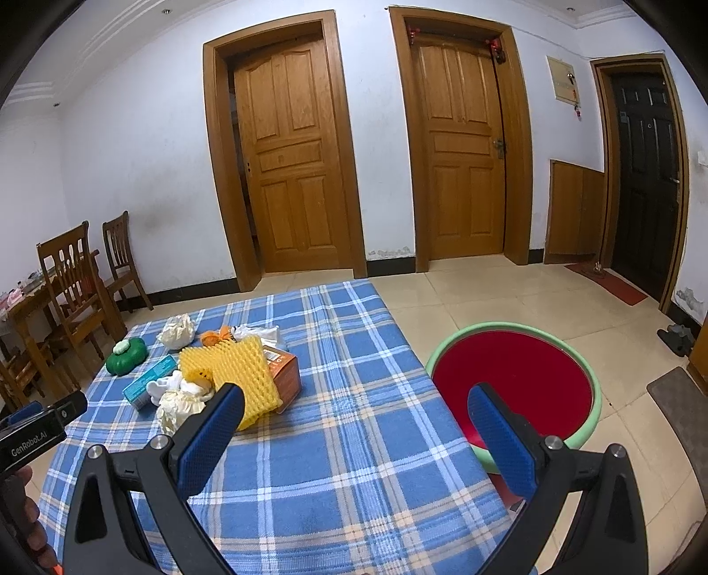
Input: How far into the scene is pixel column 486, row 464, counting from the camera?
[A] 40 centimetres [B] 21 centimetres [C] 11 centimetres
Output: [B]
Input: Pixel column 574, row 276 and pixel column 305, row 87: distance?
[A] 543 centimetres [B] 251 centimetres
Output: [B]
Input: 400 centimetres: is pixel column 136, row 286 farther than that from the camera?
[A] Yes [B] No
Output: [B]
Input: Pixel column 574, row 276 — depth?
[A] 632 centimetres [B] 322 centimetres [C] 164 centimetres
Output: [C]
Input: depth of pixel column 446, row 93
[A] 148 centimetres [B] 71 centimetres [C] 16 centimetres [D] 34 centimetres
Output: [A]
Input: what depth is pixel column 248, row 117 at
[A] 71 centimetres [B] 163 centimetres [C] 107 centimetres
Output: [B]
